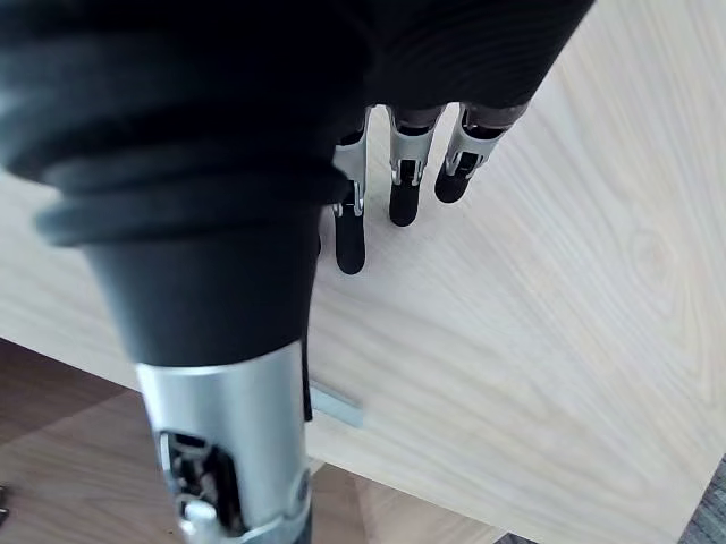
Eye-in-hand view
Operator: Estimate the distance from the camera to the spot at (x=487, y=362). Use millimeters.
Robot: The depth is 269 mm.
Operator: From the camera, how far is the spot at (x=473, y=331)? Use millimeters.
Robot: Depth: 258 mm.
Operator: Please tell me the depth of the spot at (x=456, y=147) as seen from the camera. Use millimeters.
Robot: Around 131 mm.
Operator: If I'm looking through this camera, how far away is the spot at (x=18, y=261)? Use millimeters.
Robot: Maybe 169 mm.
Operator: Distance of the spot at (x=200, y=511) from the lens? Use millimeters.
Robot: Roughly 64 mm.
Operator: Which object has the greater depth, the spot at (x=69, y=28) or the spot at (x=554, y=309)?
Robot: The spot at (x=554, y=309), by depth.
